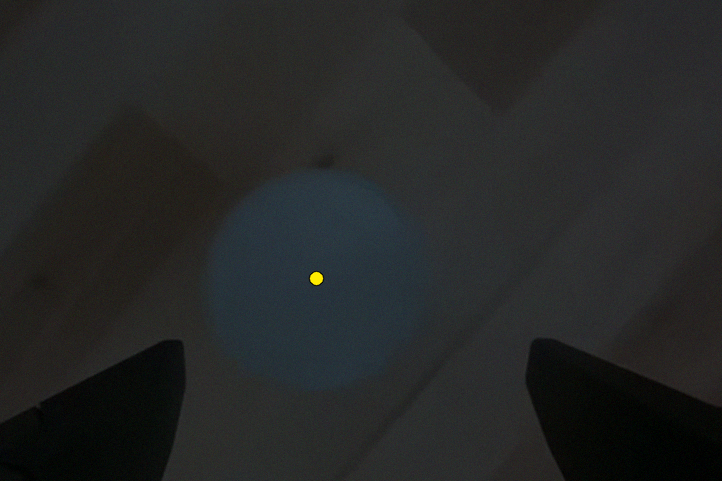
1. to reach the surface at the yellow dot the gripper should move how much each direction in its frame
Left 9mm; up 16mm; forward 3mm.
